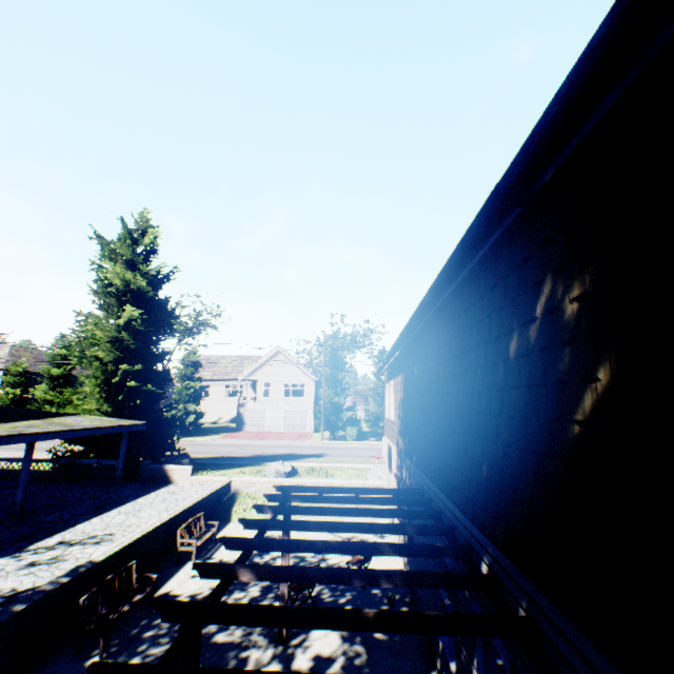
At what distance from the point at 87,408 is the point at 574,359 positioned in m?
22.3

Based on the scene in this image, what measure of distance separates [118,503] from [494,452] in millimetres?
15357

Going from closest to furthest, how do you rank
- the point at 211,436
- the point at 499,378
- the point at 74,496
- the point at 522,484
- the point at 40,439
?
1. the point at 522,484
2. the point at 499,378
3. the point at 40,439
4. the point at 74,496
5. the point at 211,436

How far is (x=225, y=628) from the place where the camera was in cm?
772

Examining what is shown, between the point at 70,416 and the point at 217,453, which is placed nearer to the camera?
the point at 70,416

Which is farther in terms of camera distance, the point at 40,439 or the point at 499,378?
the point at 40,439

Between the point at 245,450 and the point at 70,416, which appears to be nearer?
the point at 70,416

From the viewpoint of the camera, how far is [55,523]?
11273 millimetres

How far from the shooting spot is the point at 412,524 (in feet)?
17.7

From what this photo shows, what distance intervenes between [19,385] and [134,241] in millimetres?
38108

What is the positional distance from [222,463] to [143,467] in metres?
5.79

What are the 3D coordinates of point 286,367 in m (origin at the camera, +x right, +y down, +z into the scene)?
(-6.74, 4.05, 45.44)

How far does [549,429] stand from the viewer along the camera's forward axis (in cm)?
278

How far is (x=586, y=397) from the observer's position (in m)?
2.34

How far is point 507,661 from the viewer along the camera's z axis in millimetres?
3414

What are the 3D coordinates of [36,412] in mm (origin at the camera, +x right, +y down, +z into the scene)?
(-13160, 3296, 14750)

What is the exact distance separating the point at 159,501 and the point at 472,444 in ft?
46.5

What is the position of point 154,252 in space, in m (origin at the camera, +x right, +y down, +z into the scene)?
(-10.80, -5.01, 19.92)

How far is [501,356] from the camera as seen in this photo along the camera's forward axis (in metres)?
3.68

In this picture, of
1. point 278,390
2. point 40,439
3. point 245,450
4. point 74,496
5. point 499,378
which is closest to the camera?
point 499,378

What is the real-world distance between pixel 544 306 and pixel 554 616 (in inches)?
98.3

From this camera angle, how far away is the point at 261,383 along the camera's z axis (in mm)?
45156

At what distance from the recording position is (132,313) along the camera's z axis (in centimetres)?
1814
